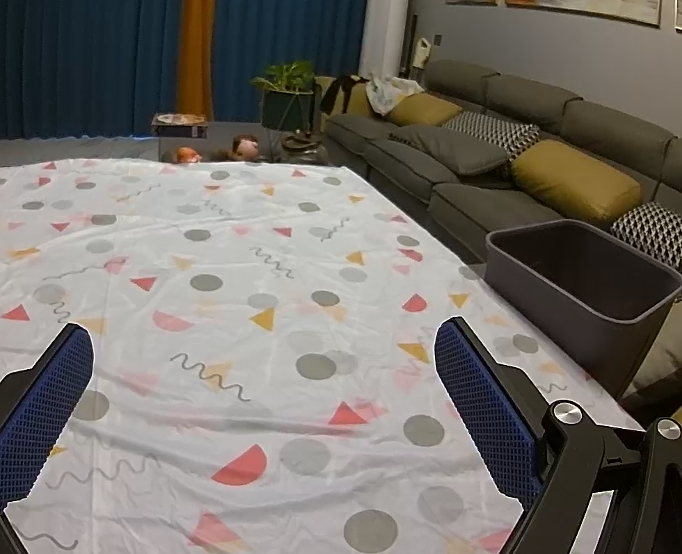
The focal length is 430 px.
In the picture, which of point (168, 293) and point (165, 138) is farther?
point (165, 138)

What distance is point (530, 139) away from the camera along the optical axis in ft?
6.510

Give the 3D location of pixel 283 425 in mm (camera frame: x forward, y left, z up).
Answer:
(285, 37, -106)

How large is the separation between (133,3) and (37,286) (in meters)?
3.186

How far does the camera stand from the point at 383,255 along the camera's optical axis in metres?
0.538

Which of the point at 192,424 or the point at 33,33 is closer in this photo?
the point at 192,424

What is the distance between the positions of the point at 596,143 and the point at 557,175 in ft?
1.145

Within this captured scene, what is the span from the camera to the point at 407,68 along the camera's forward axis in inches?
133.57

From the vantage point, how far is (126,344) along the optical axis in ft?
1.021

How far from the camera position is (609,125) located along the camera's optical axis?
1694 millimetres

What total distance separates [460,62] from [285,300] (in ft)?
9.557

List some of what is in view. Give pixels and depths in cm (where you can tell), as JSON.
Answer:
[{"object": "sofa", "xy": [615, 135], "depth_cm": 166.5}, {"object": "patterned cloth", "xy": [200, 296], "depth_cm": 39.2}, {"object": "dark bin", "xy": [583, 296]}]

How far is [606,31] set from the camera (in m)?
1.709

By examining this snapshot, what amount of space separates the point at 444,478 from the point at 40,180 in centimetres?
67.7

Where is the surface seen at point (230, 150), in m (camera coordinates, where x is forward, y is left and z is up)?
(1.530, 0.420, 0.483)

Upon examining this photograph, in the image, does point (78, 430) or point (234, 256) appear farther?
point (234, 256)

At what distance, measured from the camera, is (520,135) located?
201.5cm

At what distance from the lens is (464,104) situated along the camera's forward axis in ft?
8.612
